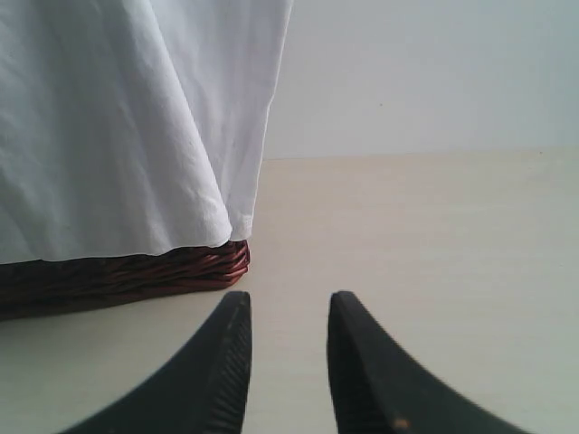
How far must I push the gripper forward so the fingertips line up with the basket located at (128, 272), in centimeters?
About 26.2 centimeters.
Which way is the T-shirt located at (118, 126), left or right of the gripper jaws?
Left.
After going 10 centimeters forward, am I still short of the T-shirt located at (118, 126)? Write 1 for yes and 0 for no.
1
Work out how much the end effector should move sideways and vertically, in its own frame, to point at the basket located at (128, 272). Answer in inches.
Left by 5.6 inches and down by 5.3 inches.
